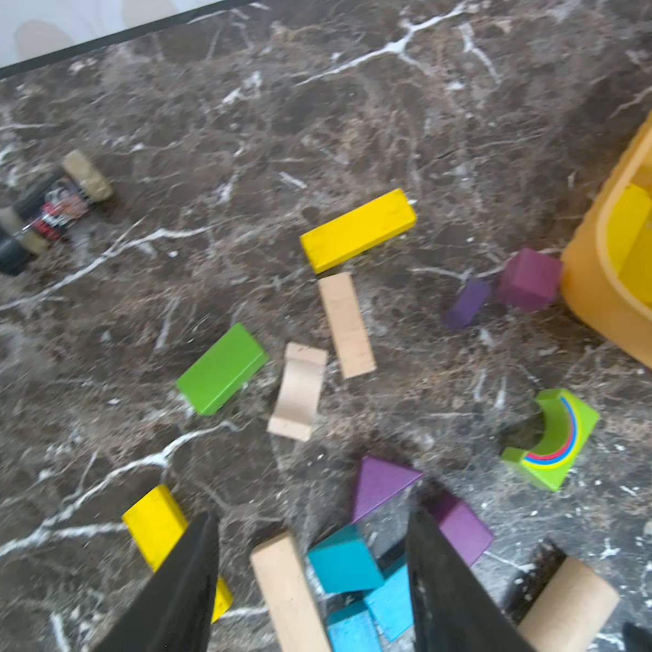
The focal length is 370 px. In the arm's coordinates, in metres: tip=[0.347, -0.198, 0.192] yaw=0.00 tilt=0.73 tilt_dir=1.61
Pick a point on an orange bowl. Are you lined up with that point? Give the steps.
Orange bowl: pixel (624, 338)
Spot straight below the gripper: (319, 464)
Error right in the image ≈ 0.214 m
Error up in the image ≈ 0.081 m
Image right, in the arm's axes = (cos(yaw), sin(yaw)) = (cos(0.00), sin(0.00)) = (1.000, 0.000)
Image up, in the arm's axes = (-sin(yaw), cos(yaw)) = (0.000, 1.000)
Move = error right × image right + error up × image up = 0.214 × (1.000, 0.000) + 0.081 × (0.000, 1.000) = (0.214, 0.081) m
Target = tip + move = (0.347, -0.198) + (0.214, 0.081) = (0.561, -0.117) m
Length of the move = √(0.214² + 0.081²) = 0.229 m
Lined up (within 0.02 m)? 0.229 ≥ 0.02, so no
